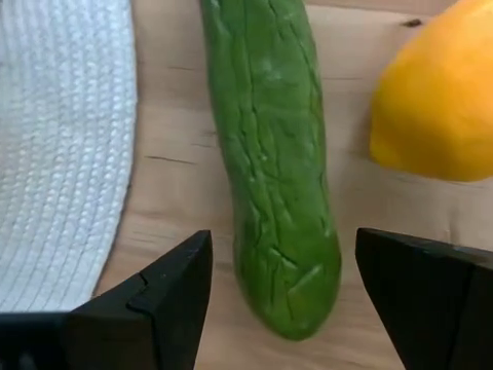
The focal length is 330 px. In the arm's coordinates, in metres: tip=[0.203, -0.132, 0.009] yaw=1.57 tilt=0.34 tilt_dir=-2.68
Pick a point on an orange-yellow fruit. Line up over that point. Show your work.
Orange-yellow fruit: at (480, 87)
Spot straight below the gripper: (287, 242)
Offset right in the image ≈ 0.049 m
Offset up in the image ≈ 0.044 m
Image right, in the arm's axes = (cos(yaw), sin(yaw)) = (cos(1.57), sin(1.57)) = (0.001, 1.000)
Image up, in the arm's axes = (-sin(yaw), cos(yaw)) = (-1.000, 0.001)
Move = offset right × image right + offset up × image up = 0.049 × (0.001, 1.000) + 0.044 × (-1.000, 0.001) = (-0.044, 0.049) m
New position = tip + move = (0.203, -0.132) + (-0.044, 0.049) = (0.159, -0.083) m
Distance to move = √((-0.044)² + 0.049²) = 0.066 m
Lined up before the move (within 0.02 m)? 0.066 ≥ 0.02, so no
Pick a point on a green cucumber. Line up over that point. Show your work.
Green cucumber: at (273, 154)
Spot straight below the gripper: (287, 242)
Offset right in the image ≈ -0.003 m
Offset up in the image ≈ 0.028 m
Image right, in the arm's axes = (cos(yaw), sin(yaw)) = (cos(1.57), sin(1.57)) = (0.001, 1.000)
Image up, in the arm's axes = (-sin(yaw), cos(yaw)) = (-1.000, 0.001)
Move = offset right × image right + offset up × image up = -0.003 × (0.001, 1.000) + 0.028 × (-1.000, 0.001) = (-0.028, -0.003) m
New position = tip + move = (0.203, -0.132) + (-0.028, -0.003) = (0.175, -0.135) m
Distance to move = √((-0.028)² + (-0.003)²) = 0.028 m
Lined up before the move (within 0.02 m)? 0.028 ≥ 0.02, so no
